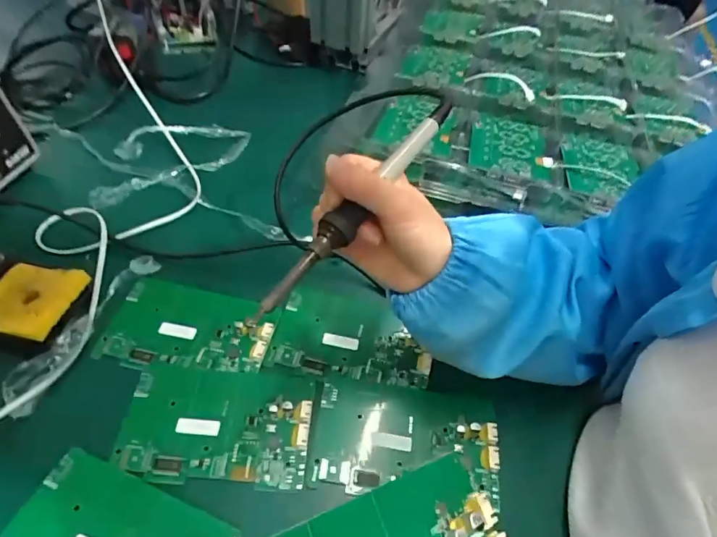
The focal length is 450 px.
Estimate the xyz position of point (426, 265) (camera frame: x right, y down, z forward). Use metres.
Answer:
(0.044, -0.002, 0.293)

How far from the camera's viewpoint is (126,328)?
1.223 feet

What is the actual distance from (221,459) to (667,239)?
12.63 inches

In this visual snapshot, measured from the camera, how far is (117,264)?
40.9cm

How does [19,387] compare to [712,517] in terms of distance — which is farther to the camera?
[19,387]

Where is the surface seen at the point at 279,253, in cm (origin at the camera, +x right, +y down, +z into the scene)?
(-7.3, -1.4, 42.1)

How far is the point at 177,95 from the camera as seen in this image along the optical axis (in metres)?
0.64

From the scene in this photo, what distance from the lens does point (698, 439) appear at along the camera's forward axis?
202 millimetres

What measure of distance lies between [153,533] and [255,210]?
335mm

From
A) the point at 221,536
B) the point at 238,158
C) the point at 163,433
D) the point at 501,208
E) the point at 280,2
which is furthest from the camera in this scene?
the point at 280,2

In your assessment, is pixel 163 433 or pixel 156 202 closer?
pixel 163 433

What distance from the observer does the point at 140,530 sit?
280 millimetres

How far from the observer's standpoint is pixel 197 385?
0.34 m

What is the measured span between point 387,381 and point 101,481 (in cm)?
20.9

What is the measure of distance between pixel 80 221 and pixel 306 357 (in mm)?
255

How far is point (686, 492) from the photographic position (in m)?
0.20

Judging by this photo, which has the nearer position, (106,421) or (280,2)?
(106,421)

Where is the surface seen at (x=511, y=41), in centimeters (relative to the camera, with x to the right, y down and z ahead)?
(22.9, -34.0, 67.5)

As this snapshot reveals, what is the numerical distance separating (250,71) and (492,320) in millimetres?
620

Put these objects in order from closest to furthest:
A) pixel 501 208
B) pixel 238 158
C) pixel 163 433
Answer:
pixel 163 433 < pixel 501 208 < pixel 238 158

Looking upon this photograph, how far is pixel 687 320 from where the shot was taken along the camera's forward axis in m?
0.22

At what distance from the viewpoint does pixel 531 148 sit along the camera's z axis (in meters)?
0.50

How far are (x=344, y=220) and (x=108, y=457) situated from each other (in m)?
0.23
